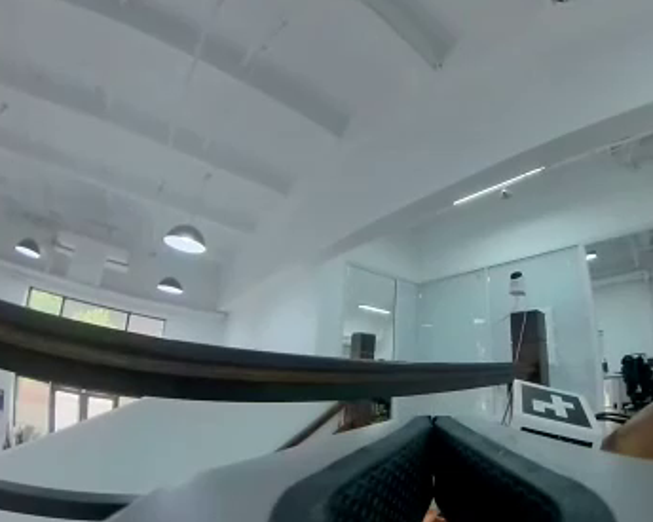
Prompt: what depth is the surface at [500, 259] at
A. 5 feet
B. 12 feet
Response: B

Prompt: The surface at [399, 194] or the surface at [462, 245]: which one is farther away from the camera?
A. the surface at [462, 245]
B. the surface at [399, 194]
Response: A

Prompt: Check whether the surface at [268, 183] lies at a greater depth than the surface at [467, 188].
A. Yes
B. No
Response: A

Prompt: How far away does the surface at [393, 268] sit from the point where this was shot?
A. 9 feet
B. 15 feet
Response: B

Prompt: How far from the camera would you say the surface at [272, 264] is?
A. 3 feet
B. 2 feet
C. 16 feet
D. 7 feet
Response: C

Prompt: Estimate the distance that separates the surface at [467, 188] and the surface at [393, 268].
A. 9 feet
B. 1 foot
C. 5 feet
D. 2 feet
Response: A

